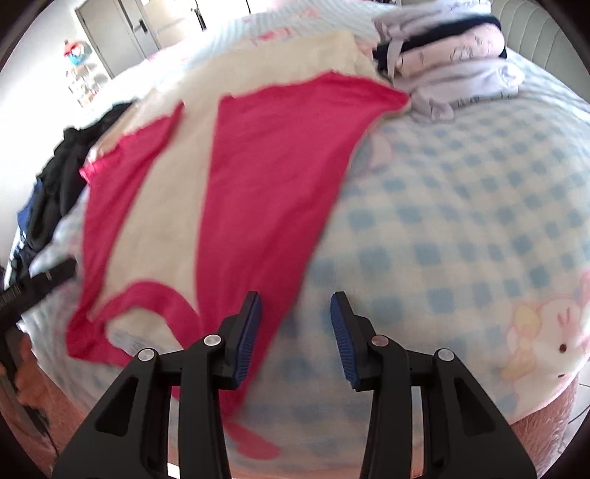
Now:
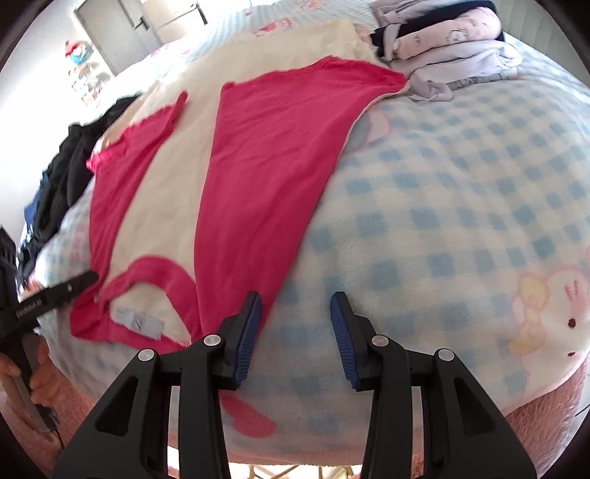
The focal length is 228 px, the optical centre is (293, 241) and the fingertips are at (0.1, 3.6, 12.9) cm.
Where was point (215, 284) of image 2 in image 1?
[217, 315]
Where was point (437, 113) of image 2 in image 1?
[439, 136]
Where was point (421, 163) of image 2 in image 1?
[424, 192]
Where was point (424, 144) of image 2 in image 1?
[427, 173]
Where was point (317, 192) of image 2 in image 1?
[319, 222]
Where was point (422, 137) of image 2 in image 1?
[424, 164]
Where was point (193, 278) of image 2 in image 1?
[193, 308]
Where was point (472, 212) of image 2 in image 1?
[472, 242]
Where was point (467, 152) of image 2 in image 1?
[468, 180]
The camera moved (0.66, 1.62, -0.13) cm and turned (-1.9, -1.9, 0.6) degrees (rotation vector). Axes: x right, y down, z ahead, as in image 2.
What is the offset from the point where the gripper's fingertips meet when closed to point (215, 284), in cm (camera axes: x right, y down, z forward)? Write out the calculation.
In image 1: (217, 315)
Lens distortion: too large to triangulate
Estimated depth ~ 14.9 cm
Right of the camera ~ -5.4 cm
Down from the camera ~ 3.0 cm
From the fingertips = (right, down, depth) - fingertips = (-5.4, 3.0, 14.9) - (0.1, 3.6, 12.9) = (-5.5, -0.6, 2.0) cm
Between the fingers? no
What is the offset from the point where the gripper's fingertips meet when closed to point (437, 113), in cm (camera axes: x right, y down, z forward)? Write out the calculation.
In image 1: (439, 136)
Lens distortion: too large to triangulate
Estimated depth ~ 16.6 cm
Right of the camera ~ 14.3 cm
Down from the camera ~ -12.7 cm
From the fingertips = (right, down, depth) - fingertips = (14.3, -12.7, 16.6) - (0.1, 3.6, 12.9) = (14.2, -16.3, 3.7) cm
Between the fingers? no
